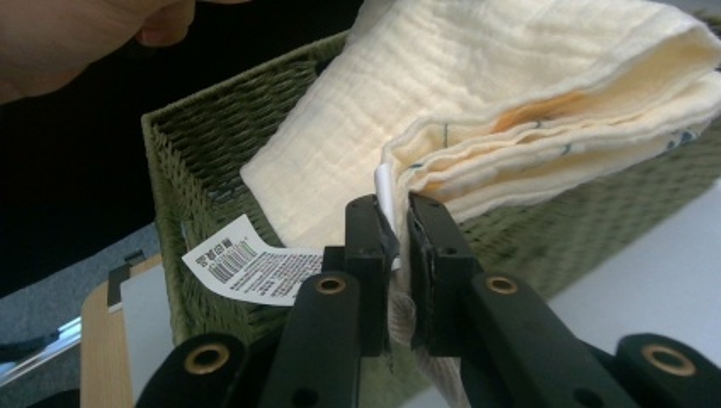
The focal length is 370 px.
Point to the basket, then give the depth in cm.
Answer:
(204,162), 34.4 cm

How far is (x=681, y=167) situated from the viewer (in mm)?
217

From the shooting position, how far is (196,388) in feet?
0.163

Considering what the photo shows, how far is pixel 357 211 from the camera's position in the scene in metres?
0.097

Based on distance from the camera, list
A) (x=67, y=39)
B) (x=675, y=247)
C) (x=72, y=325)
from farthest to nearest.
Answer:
(x=72, y=325) → (x=675, y=247) → (x=67, y=39)

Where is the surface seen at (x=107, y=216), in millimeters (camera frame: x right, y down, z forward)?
(-680, 36, 991)

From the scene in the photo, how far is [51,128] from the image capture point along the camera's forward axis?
0.775 m

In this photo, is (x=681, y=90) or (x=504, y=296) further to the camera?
(x=681, y=90)

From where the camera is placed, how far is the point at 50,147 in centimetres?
80.0

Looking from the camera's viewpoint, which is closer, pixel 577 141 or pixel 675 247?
pixel 577 141

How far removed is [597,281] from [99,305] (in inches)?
16.67

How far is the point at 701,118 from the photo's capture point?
0.095 metres

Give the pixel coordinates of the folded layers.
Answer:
(512,111)

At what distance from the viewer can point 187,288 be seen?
17.9cm

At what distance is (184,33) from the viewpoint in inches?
6.90

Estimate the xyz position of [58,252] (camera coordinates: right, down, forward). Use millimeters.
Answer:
(-836, 136, 1017)

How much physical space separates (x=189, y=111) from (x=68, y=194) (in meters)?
0.825

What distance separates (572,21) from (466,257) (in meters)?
0.109

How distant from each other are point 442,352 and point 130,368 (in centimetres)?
30.0

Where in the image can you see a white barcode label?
(249, 271)
